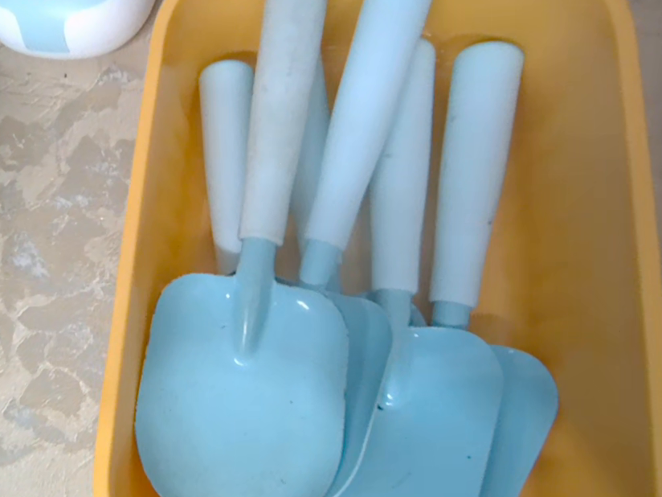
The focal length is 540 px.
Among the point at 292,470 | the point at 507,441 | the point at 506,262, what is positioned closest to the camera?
the point at 292,470

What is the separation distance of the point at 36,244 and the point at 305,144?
0.449ft

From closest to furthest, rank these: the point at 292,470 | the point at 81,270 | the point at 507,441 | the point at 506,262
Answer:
the point at 292,470, the point at 507,441, the point at 81,270, the point at 506,262

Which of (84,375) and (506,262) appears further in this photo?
(506,262)

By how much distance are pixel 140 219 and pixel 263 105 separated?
72mm

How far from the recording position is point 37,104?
0.865 feet

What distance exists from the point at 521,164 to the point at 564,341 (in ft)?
0.253

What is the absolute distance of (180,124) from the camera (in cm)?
23.4

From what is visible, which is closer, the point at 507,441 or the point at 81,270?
the point at 507,441

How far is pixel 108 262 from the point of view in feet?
0.809

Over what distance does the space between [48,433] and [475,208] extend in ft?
0.667

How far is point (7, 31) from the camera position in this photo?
0.807 ft

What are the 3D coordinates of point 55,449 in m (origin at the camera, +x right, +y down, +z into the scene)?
(-0.121, 0.085, 0.218)

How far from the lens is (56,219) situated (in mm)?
248

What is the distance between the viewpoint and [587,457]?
0.213 m

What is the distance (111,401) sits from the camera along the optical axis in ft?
0.545

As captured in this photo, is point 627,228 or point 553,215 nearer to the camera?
point 627,228

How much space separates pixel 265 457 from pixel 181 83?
0.148m

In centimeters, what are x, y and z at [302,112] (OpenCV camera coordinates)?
(-1.4, -5.2, 23.3)

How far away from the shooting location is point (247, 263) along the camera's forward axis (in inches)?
8.53

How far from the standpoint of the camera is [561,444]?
0.741 ft

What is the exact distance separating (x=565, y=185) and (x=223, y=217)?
0.421ft

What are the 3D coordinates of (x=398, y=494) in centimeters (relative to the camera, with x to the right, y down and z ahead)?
(2.1, 8.1, 20.5)
